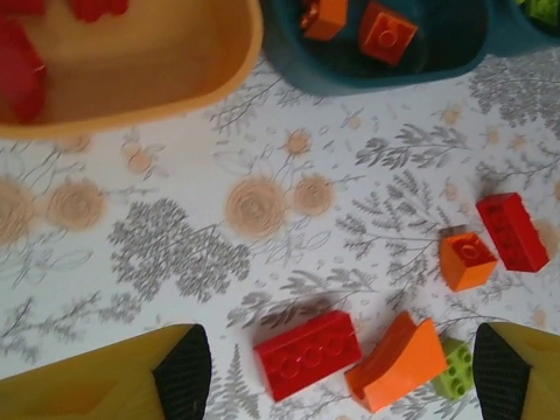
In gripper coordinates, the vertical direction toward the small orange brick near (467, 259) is down.
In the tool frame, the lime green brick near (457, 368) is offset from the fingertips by 8.8 centimeters to the right, 19.6 centimeters down and 16.6 centimeters forward.
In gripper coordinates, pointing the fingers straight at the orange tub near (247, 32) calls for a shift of 5.0 centimeters to the left and 3.5 centimeters up.
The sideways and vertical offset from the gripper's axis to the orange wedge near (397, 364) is 4.0 centimeters to the right and 16.7 centimeters down.
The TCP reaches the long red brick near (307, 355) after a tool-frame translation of 1.8 centimeters to the left, 15.1 centimeters down and 13.7 centimeters forward.
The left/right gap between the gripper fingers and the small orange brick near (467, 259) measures 9.8 centimeters to the right.
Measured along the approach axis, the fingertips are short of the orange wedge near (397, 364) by 14.4 centimeters.
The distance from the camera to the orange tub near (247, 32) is 25.2 centimeters.
